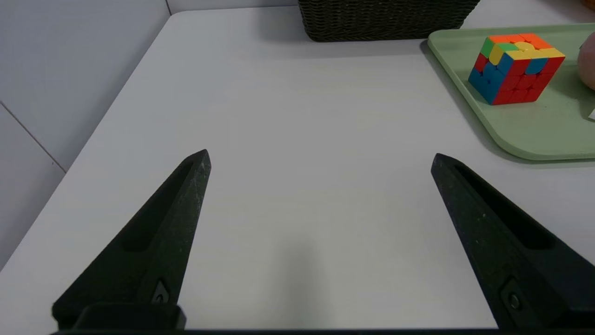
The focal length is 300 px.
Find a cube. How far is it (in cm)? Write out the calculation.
Location: (515, 67)
Endpoints: (488, 104), (535, 34)
Size in pixels = √((535 − 488)² + (104 − 34)²) = 84 px
True size ≈ 9.1 cm
Distance from the camera = focal length × true size ÷ size in pixels = 300 × 9.1 ÷ 84 = 32.5 cm
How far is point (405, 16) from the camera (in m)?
0.426
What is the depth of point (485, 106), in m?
0.335
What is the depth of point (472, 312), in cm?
19.3
